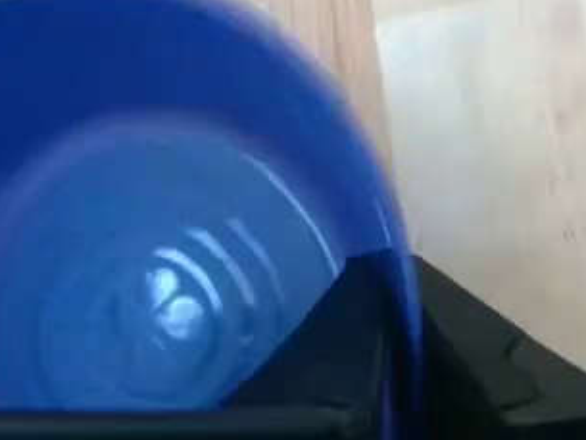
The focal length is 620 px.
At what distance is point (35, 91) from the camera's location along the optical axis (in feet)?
0.427

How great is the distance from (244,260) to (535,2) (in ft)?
0.281

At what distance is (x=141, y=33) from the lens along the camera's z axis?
0.123 metres

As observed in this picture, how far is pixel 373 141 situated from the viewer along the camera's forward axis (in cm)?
14.2

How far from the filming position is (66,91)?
0.131 metres

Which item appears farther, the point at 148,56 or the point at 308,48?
the point at 308,48

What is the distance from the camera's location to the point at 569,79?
0.129 meters

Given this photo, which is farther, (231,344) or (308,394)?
(231,344)

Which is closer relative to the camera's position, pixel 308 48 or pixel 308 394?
pixel 308 394

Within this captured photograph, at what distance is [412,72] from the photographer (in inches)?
5.54

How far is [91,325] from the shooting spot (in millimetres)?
135

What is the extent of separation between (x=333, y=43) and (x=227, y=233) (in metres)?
0.054

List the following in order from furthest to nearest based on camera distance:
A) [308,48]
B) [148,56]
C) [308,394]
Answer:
[308,48] → [148,56] → [308,394]

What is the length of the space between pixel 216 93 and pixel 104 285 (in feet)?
0.154

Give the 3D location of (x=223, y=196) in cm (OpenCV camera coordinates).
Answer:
(-1.4, -0.5, 12.9)

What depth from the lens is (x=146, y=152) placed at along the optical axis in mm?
133

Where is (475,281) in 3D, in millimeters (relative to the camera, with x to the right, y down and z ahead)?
(39, 13, 131)

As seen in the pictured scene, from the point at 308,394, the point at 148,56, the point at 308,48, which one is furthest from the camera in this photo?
the point at 308,48

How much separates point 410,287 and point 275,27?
77mm

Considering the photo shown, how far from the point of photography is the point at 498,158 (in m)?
0.132

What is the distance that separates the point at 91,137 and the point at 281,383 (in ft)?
0.292

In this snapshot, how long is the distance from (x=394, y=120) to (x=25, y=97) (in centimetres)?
7.9

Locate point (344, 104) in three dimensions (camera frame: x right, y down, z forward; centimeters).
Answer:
(1.2, -2.6, 13.9)
